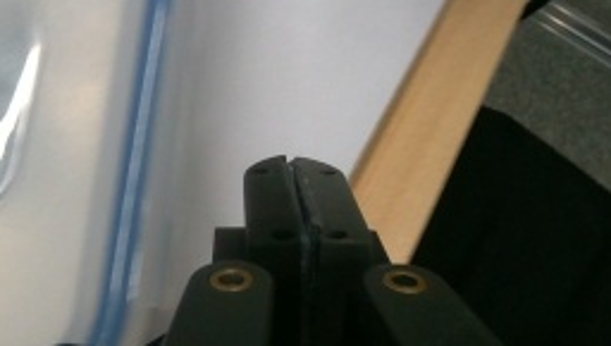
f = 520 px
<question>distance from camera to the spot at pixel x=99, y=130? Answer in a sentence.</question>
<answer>The camera is separated from the spot at pixel x=99, y=130 by 16.1 cm.</answer>
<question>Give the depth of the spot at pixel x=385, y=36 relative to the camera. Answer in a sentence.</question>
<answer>The range from the camera to the spot at pixel x=385, y=36 is 21.3 cm.</answer>
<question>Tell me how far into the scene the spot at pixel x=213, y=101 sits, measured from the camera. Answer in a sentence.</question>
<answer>The depth of the spot at pixel x=213, y=101 is 17.7 cm.</answer>
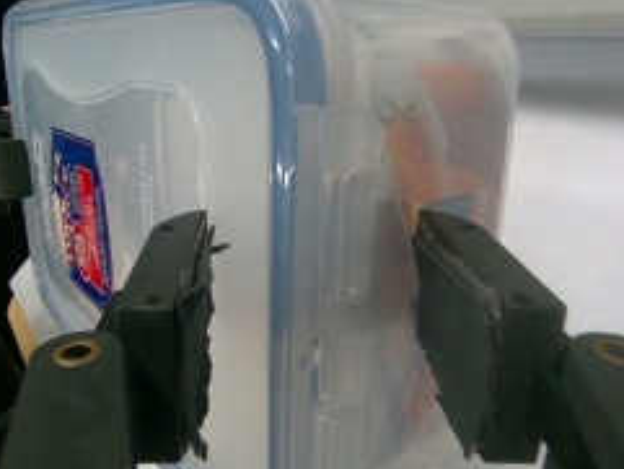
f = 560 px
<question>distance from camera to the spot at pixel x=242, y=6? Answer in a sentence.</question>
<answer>The camera is separated from the spot at pixel x=242, y=6 by 9.0 cm.</answer>
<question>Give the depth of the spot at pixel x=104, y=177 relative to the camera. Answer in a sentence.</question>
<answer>The range from the camera to the spot at pixel x=104, y=177 is 18.7 cm.</answer>
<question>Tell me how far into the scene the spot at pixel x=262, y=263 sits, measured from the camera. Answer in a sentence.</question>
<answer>The depth of the spot at pixel x=262, y=263 is 9.7 cm.</answer>
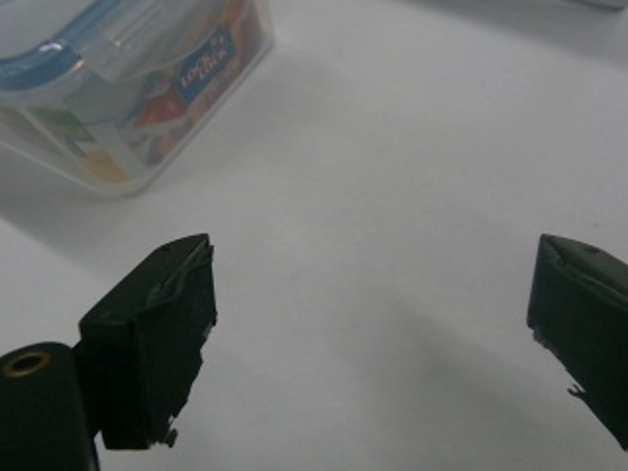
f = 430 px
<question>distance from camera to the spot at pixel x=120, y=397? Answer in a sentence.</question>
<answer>The camera is separated from the spot at pixel x=120, y=397 by 6.7 cm.</answer>
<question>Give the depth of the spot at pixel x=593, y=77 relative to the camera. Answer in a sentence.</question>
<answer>The range from the camera to the spot at pixel x=593, y=77 is 19.4 cm.</answer>
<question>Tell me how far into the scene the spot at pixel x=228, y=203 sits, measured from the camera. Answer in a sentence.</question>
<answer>The depth of the spot at pixel x=228, y=203 is 17.7 cm.</answer>
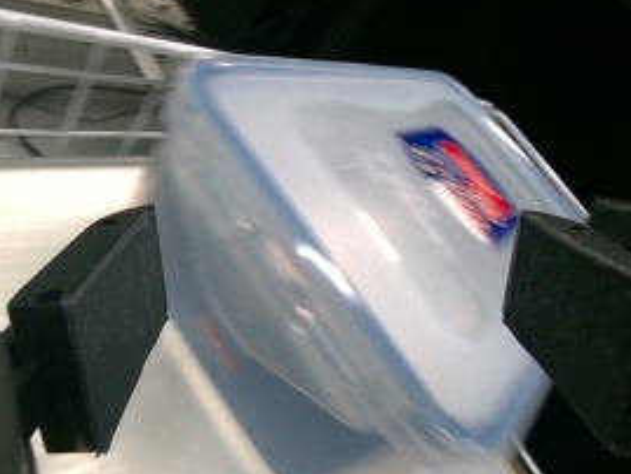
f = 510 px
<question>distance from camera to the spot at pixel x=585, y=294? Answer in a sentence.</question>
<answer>The camera is separated from the spot at pixel x=585, y=294 by 8.9 cm.</answer>
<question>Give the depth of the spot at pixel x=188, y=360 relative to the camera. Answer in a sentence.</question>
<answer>The range from the camera to the spot at pixel x=188, y=360 is 38.0 cm.</answer>
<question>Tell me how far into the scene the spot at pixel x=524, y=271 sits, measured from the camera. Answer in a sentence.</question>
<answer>The depth of the spot at pixel x=524, y=271 is 10.7 cm.</answer>
